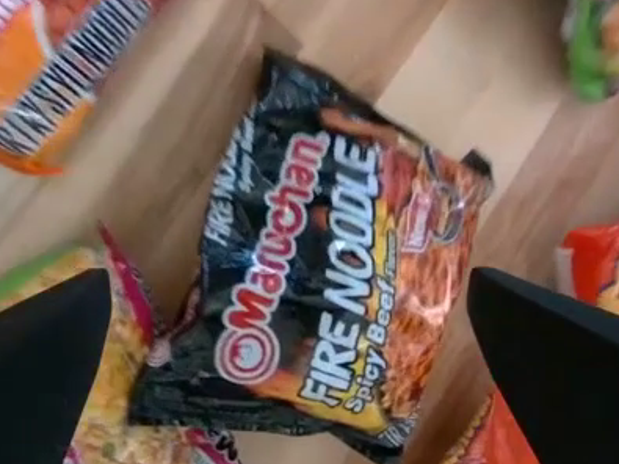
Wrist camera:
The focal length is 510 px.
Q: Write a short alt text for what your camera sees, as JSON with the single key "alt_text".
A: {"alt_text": "A black Maruchan Fire Noodle packet on a wooden surface, with other colourful packets around the edges"}
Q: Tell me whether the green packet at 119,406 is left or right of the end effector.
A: left
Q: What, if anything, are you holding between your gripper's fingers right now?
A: Nothing
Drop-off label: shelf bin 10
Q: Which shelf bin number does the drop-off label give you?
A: Bin 10
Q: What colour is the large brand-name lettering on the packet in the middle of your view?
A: Red with a white outline
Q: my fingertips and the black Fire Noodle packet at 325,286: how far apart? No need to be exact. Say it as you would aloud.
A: three inches
